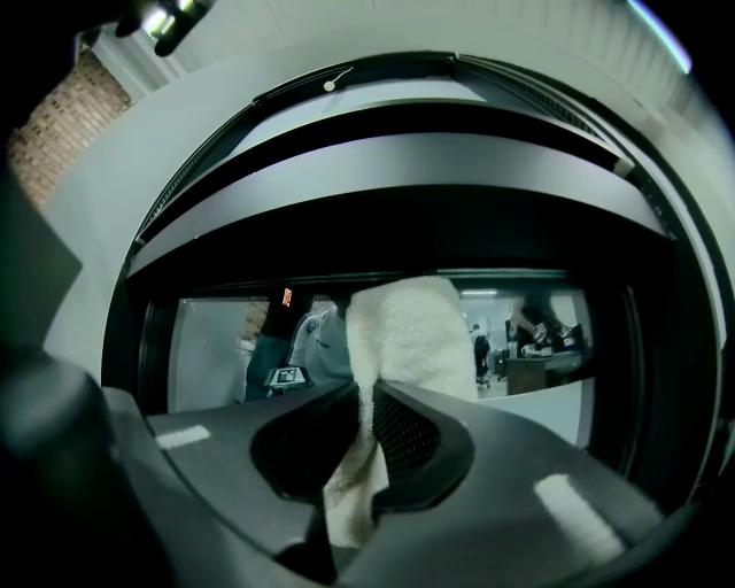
- Report the depth value at point (309, 283).
(A) 44.1 cm
(B) 12.7 cm
(C) 29.1 cm
(D) 19.2 cm
- D
- Let me know the depth of point (364, 348).
(A) 10.6 cm
(B) 5.0 cm
- A
- In terms of distance from the camera, does point (524, 285) exceed point (368, 182)?
(A) No
(B) Yes
- B
- Can you see whether the cloth at (407, 333) or point (487, 419) is farther from the camera?
(A) point (487, 419)
(B) the cloth at (407, 333)
- B
- depth of point (245, 217)
(A) 9.6 cm
(B) 5.9 cm
- A
